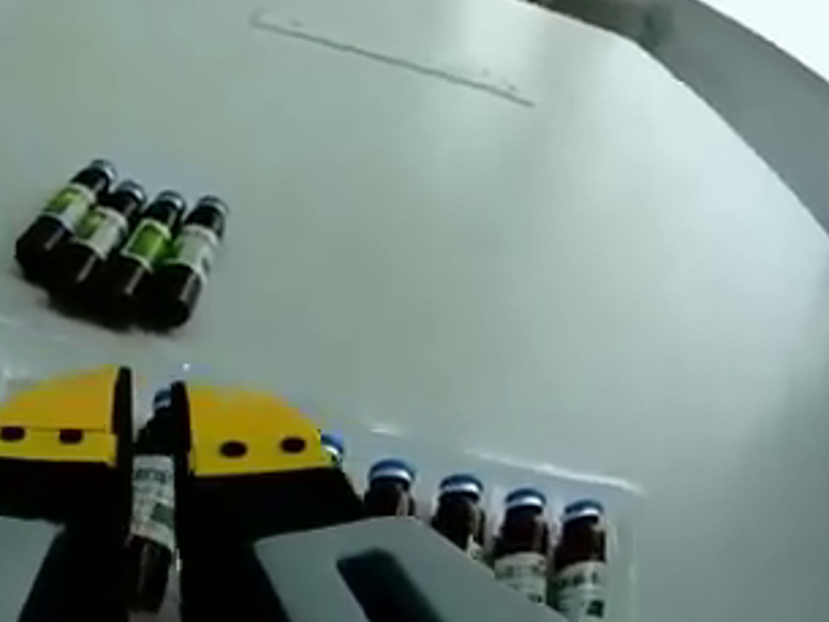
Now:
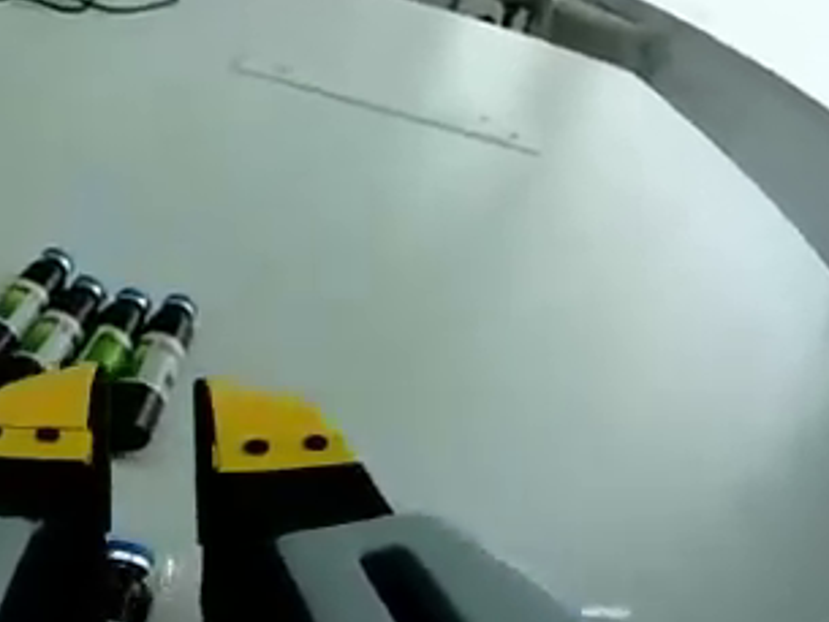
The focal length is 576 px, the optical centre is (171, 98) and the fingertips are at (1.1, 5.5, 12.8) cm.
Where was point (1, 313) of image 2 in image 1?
[54, 211]
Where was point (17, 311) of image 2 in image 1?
[69, 209]
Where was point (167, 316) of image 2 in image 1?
[201, 213]
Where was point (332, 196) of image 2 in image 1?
[348, 131]
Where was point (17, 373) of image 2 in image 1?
[71, 263]
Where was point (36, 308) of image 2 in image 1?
[85, 207]
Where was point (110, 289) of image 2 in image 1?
[150, 192]
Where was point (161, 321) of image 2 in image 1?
[197, 217]
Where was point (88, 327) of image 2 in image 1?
[132, 221]
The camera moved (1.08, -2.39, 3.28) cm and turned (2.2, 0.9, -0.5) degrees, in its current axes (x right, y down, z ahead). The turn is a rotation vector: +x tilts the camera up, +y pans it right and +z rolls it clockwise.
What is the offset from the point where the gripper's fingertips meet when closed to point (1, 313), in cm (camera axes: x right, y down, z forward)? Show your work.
Match in image 1: (54, 211)
Lens distortion: too large to triangulate
Depth ≈ 19.1 cm
Right of the camera ≈ -6.2 cm
Down from the camera ≈ 7.8 cm
From the fingertips = (right, down, depth) - fingertips = (-6.2, 7.8, 19.1) - (1.1, 5.5, 12.8) = (-7.3, 2.3, 6.3) cm
If I closed now, would that point be between the fingertips? no
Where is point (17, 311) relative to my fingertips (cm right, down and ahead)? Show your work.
Match in image 1: (69, 209)
Lens distortion: too large to triangulate
Depth ≈ 19.4 cm
Right of the camera ≈ -5.6 cm
Down from the camera ≈ 7.7 cm
From the fingertips = (right, down, depth) - fingertips = (-5.6, 7.7, 19.4) - (1.1, 5.5, 12.8) = (-6.7, 2.2, 6.6) cm
If I closed now, would that point be between the fingertips? no
